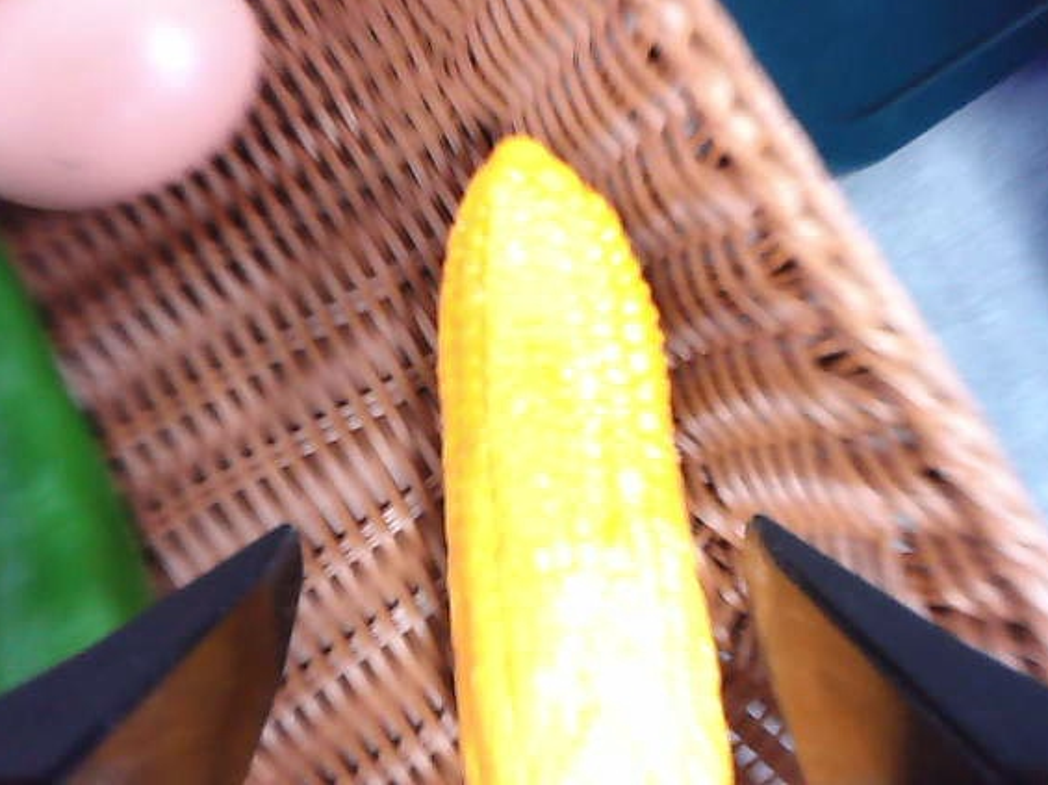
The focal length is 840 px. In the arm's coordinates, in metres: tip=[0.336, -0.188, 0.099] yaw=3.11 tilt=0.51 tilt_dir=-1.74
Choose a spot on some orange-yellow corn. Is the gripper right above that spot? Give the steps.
Orange-yellow corn: pixel (572, 509)
Spot straight below the gripper: (521, 530)
Offset right in the image: about 0.009 m
Offset up in the image: about 0.003 m
Image right, in the arm's axes = (cos(yaw), sin(yaw)) = (cos(3.11), sin(3.11)) = (-1.000, 0.032)
Image up, in the arm's axes = (-sin(yaw), cos(yaw)) = (-0.032, -1.000)
Move = offset right * image right + offset up * image up = 0.009 * (-1.000, 0.032) + 0.003 * (-0.032, -1.000) = (-0.009, -0.003) m
New position = tip + move = (0.336, -0.188) + (-0.009, -0.003) = (0.327, -0.191) m
Distance to move = sqrt((-0.009)^2 + (-0.003)^2) = 0.009 m
Lined up (within 0.02 m)? 0.009 < 0.02, so yes
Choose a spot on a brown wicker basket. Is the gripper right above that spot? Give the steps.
Brown wicker basket: pixel (791, 305)
Spot straight below the gripper: (521, 530)
Offset right in the image: about 0.049 m
Offset up in the image: about 0.040 m
Image right, in the arm's axes = (cos(yaw), sin(yaw)) = (cos(3.11), sin(3.11)) = (-1.000, 0.032)
Image up, in the arm's axes = (-sin(yaw), cos(yaw)) = (-0.032, -1.000)
Move = offset right * image right + offset up * image up = 0.049 * (-1.000, 0.032) + 0.040 * (-0.032, -1.000) = (-0.050, -0.038) m
New position = tip + move = (0.336, -0.188) + (-0.050, -0.038) = (0.286, -0.226) m
Distance to move = sqrt((-0.050)^2 + (-0.038)^2) = 0.063 m
Lined up (within 0.02 m)? 0.063 >= 0.02, so no
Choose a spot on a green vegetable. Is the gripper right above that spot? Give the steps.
Green vegetable: pixel (2, 489)
Spot straight below the gripper: (521, 530)
Offset right in the image: about -0.092 m
Offset up in the image: about 0.007 m
Image right, in the arm's axes = (cos(yaw), sin(yaw)) = (cos(3.11), sin(3.11)) = (-1.000, 0.032)
Image up, in the arm's axes = (-sin(yaw), cos(yaw)) = (-0.032, -1.000)
Move = offset right * image right + offset up * image up = -0.092 * (-1.000, 0.032) + 0.007 * (-0.032, -1.000) = (0.092, -0.010) m
New position = tip + move = (0.336, -0.188) + (0.092, -0.010) = (0.428, -0.198) m
Distance to move = sqrt(0.092^2 + (-0.010)^2) = 0.093 m
Lined up (within 0.02 m)? 0.093 >= 0.02, so no
